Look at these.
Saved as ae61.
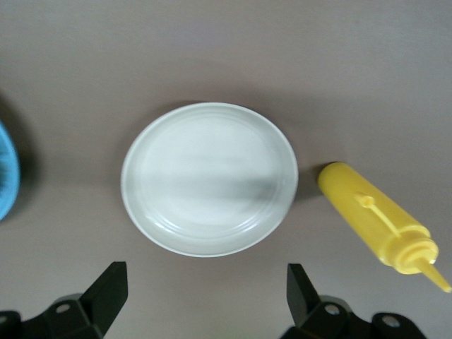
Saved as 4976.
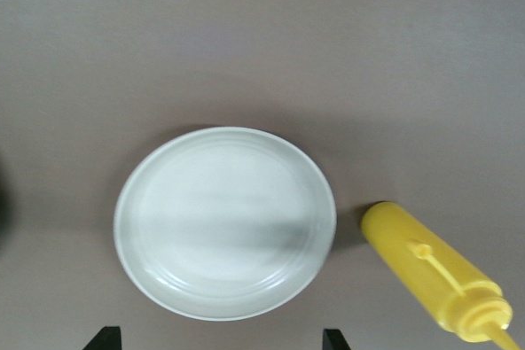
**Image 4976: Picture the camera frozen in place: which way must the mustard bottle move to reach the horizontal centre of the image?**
Left.

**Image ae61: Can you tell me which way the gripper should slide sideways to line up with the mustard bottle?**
Right.

